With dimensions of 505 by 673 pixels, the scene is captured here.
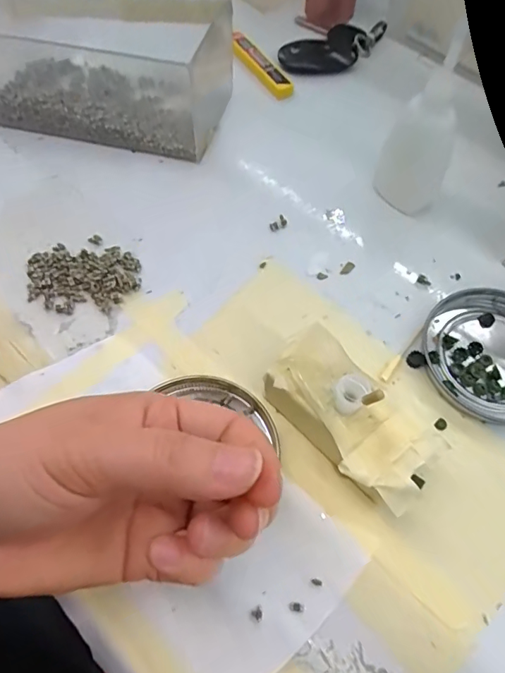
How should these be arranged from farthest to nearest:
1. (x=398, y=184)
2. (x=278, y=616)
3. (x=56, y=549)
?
(x=398, y=184) > (x=278, y=616) > (x=56, y=549)

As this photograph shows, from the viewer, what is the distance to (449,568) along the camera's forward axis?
21.5 centimetres

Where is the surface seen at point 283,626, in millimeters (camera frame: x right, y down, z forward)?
(13, 123, 203)

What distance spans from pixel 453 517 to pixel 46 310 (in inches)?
9.63

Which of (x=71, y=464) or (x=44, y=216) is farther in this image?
(x=44, y=216)

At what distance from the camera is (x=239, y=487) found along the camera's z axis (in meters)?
0.146

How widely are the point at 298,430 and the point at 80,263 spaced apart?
0.544ft

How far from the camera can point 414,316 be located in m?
0.278

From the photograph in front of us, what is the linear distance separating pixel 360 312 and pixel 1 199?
26.5cm

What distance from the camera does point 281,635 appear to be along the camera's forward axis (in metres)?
0.202

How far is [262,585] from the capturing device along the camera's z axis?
0.686 feet

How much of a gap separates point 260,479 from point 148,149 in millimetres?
277

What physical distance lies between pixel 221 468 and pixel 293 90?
33.5cm

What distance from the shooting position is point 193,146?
33.3 cm

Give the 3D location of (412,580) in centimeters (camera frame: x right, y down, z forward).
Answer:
(7.1, 10.8, 21.1)

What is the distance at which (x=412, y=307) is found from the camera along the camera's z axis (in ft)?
0.926

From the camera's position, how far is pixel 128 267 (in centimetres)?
29.4

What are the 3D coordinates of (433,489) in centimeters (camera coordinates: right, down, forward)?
(8.7, 7.4, 23.1)

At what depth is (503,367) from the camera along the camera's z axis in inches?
10.27

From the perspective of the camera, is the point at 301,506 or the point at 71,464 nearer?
the point at 71,464

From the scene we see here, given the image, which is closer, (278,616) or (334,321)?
(278,616)

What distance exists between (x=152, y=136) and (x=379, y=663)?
33.4 cm

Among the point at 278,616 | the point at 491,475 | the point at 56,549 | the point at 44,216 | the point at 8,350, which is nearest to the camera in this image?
the point at 56,549
